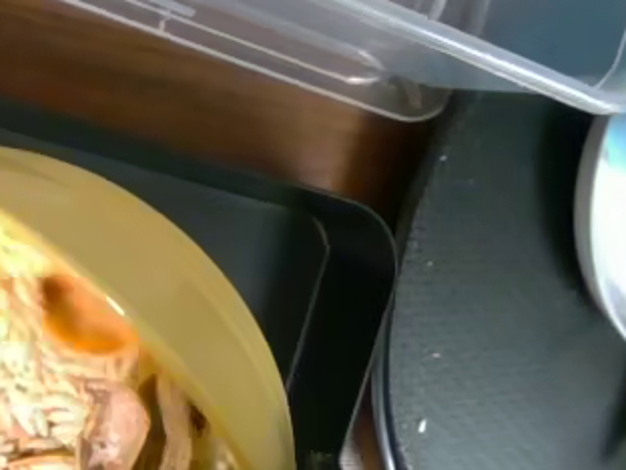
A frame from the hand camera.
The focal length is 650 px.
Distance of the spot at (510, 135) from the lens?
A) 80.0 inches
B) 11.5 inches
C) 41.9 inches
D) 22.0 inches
B) 11.5 inches
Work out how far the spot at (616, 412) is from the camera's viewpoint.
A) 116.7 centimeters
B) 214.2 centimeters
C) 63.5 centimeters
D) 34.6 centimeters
D) 34.6 centimeters
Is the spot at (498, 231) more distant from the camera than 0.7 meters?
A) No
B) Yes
A) No
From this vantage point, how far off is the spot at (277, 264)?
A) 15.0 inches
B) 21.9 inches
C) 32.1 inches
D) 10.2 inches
D) 10.2 inches
